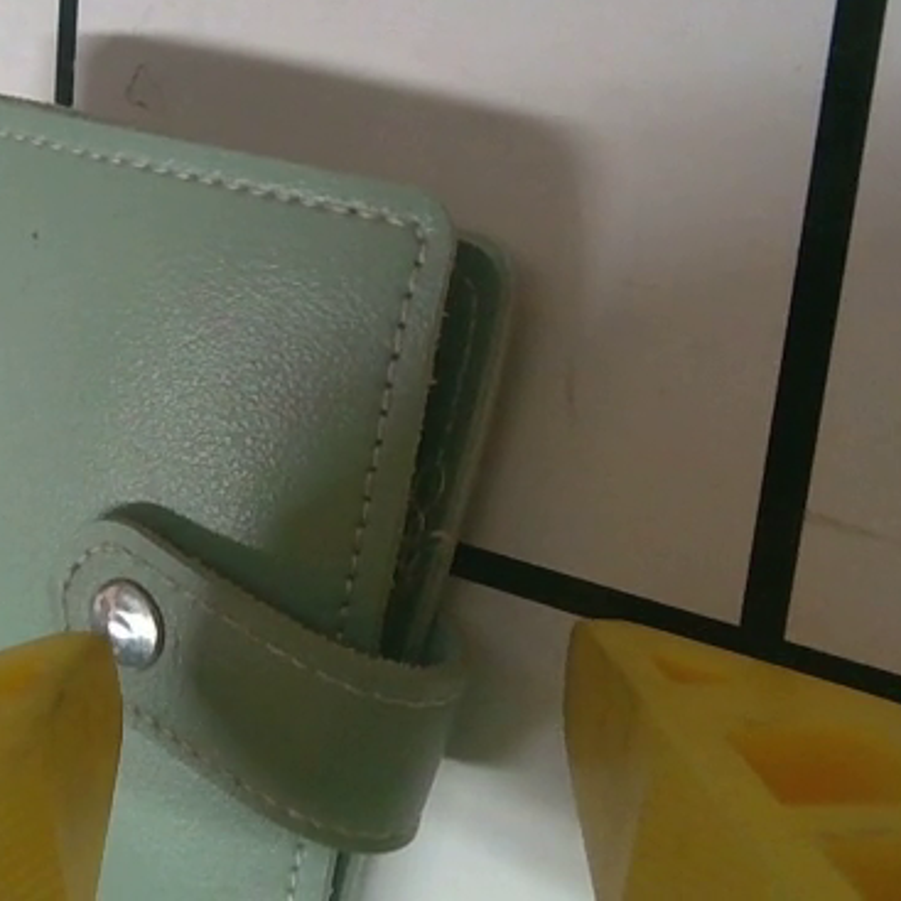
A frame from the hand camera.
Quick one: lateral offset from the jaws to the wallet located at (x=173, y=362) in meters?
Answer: left by 0.017 metres
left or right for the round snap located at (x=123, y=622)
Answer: left
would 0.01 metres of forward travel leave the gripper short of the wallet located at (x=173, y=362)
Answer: yes
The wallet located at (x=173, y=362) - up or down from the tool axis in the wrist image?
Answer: up
